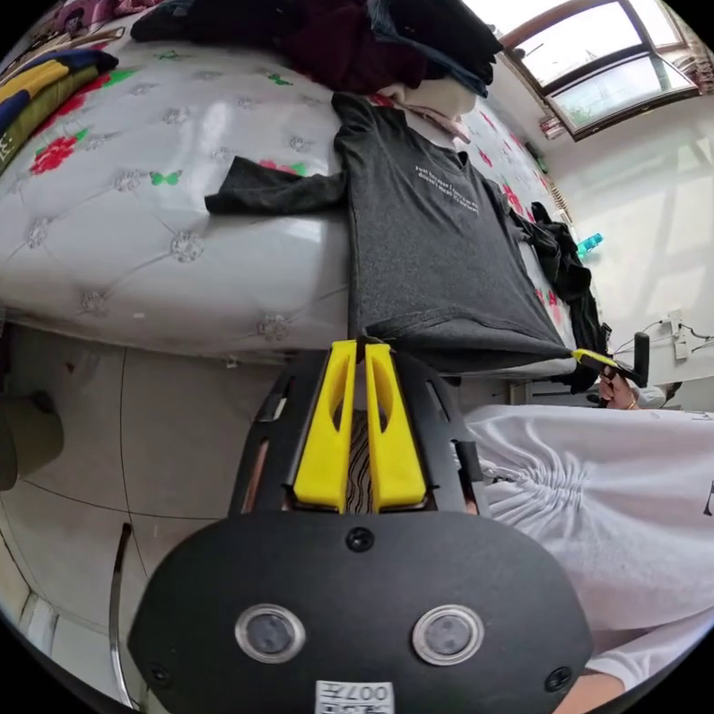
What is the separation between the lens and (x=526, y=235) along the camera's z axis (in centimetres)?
62.1

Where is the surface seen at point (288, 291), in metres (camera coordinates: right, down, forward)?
(-0.071, -0.066, 0.249)

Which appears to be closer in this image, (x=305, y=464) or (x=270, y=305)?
(x=305, y=464)

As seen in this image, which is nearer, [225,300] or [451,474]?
[451,474]

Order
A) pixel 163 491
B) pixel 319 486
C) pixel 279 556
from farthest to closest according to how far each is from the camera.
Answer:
1. pixel 163 491
2. pixel 319 486
3. pixel 279 556

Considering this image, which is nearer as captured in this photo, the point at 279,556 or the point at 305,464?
the point at 279,556

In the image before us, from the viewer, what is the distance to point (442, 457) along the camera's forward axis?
0.231ft

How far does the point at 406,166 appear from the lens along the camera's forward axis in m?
0.354

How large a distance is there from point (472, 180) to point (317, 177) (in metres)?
0.446

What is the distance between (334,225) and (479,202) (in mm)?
414

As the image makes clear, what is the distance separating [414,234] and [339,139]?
0.202 m

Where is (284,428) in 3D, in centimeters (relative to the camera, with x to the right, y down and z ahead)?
(-2.3, 2.3, 7.8)

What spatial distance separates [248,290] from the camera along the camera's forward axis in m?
0.228

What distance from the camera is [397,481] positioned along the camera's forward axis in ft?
0.214

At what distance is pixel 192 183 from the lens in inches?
7.98

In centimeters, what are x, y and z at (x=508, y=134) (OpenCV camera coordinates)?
(103.8, -151.7, 111.9)

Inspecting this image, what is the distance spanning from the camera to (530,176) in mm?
1065

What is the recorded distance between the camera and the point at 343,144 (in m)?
0.304

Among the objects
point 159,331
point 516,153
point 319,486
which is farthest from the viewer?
point 516,153

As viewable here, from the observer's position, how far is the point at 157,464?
67.4 centimetres

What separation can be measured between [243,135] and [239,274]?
0.720 ft

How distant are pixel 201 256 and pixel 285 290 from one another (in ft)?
0.303

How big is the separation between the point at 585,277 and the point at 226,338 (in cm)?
119.5
